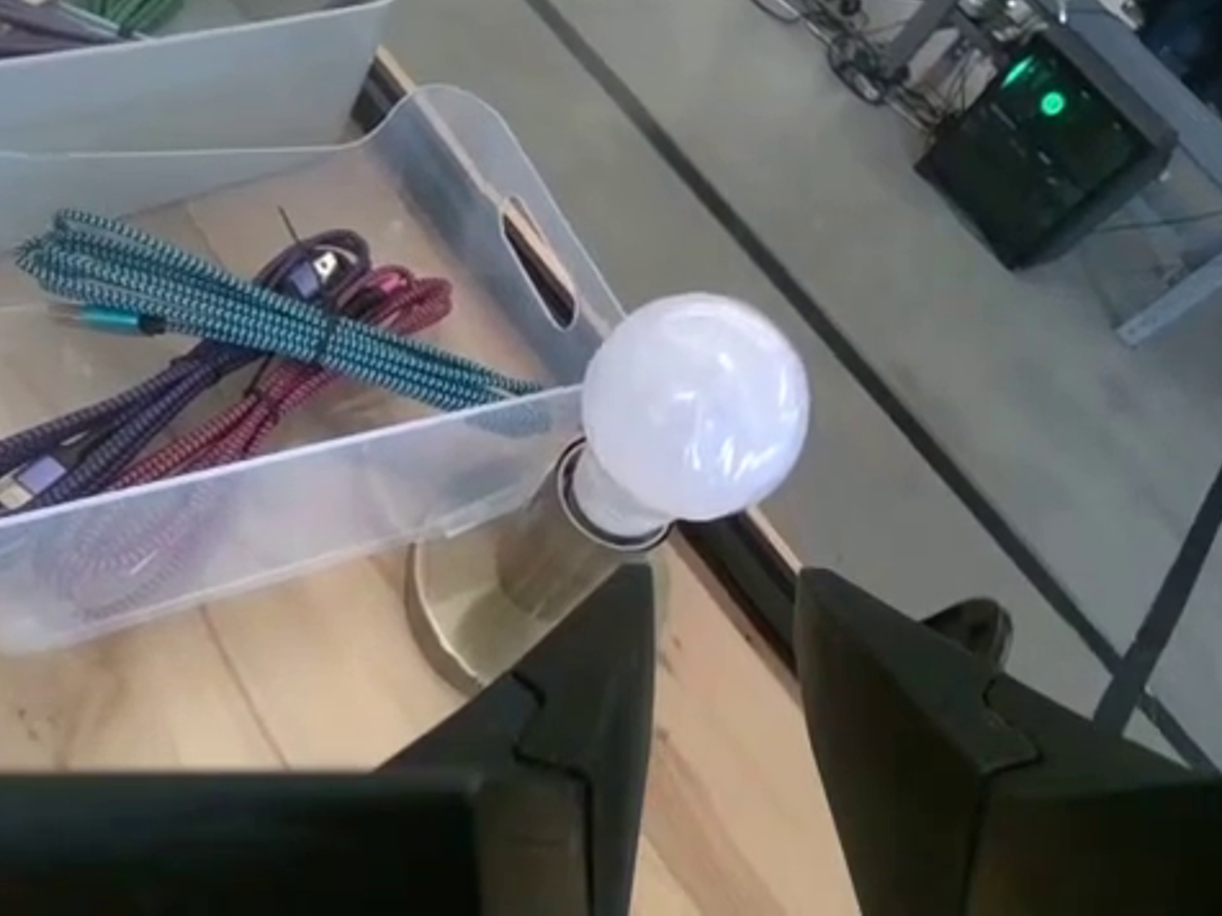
Q: Tell me the coordinates of the white bulb lamp in the camera's frame of reference, where the axes are x forward, y right, z up, in cm.
A: 20.2, 0.8, 0.0
Q: Relative to the camera, where is the light bulb? Axes are x forward, y right, z up; units are cm.
A: 20.1, 1.0, 1.7
